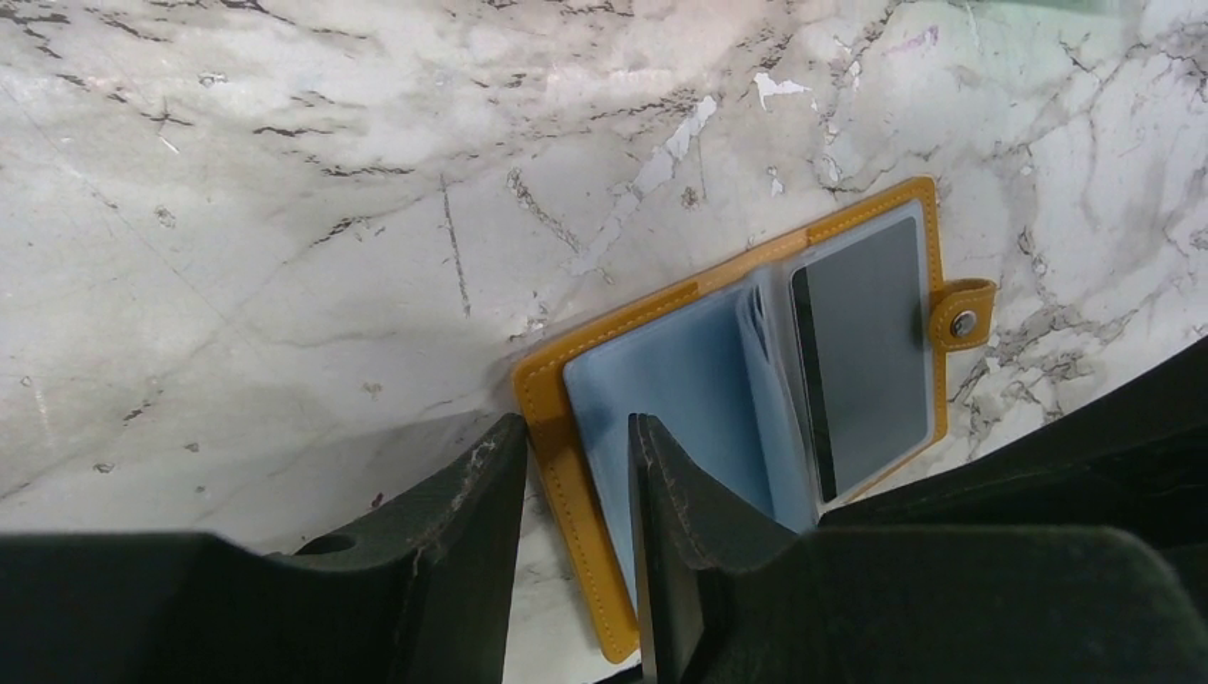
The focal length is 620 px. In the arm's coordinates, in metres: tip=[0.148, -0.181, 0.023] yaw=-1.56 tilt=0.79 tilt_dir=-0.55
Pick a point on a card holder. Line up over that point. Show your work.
Card holder: at (694, 356)
Spot straight below the gripper: (563, 415)
Gap right in the picture ≈ 0.040 m
Gap up in the picture ≈ 0.012 m
Picture right, in the arm's axes = (cos(yaw), sin(yaw)) = (cos(-1.56), sin(-1.56)) = (0.011, -1.000)
Picture up, in the arm's axes = (-sin(yaw), cos(yaw)) = (1.000, 0.011)
Move = gap right * picture right + gap up * picture up = 0.040 * (0.011, -1.000) + 0.012 * (1.000, 0.011) = (0.012, -0.040) m
Goal = tip + move = (0.148, -0.181) + (0.012, -0.040) = (0.160, -0.221) m
Distance to move = sqrt(0.012^2 + (-0.040)^2) = 0.042 m
Lined up before the move (within 0.02 m)? 0.042 >= 0.02, so no
